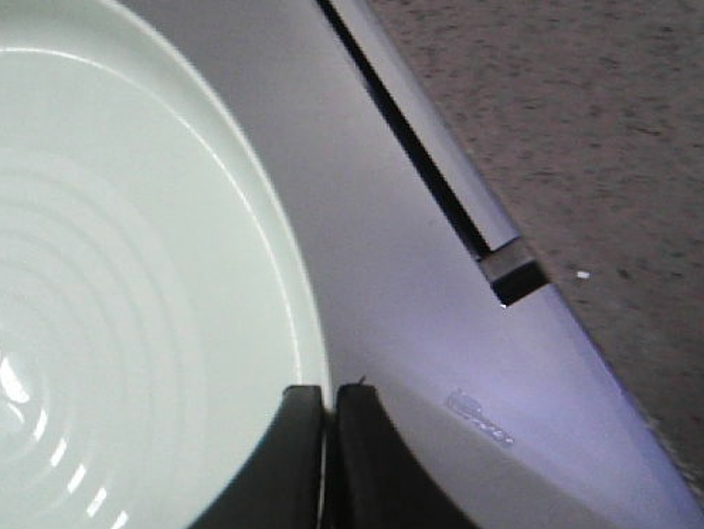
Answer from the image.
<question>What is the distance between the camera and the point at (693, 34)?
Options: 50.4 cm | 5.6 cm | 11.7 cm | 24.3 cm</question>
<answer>24.3 cm</answer>
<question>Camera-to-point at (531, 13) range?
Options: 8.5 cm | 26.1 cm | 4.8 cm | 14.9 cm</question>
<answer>26.1 cm</answer>
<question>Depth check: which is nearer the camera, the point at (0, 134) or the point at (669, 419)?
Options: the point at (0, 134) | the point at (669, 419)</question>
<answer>the point at (0, 134)</answer>
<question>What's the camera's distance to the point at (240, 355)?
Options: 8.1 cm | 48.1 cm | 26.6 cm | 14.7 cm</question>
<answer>14.7 cm</answer>
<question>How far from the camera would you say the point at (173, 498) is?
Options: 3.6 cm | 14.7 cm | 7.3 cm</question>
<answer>14.7 cm</answer>
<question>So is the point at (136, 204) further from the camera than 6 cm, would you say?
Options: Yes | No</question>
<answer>Yes</answer>
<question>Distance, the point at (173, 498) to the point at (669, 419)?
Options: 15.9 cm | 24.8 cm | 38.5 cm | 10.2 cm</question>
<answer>15.9 cm</answer>
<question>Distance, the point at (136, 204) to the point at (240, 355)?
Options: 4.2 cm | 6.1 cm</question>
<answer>4.2 cm</answer>
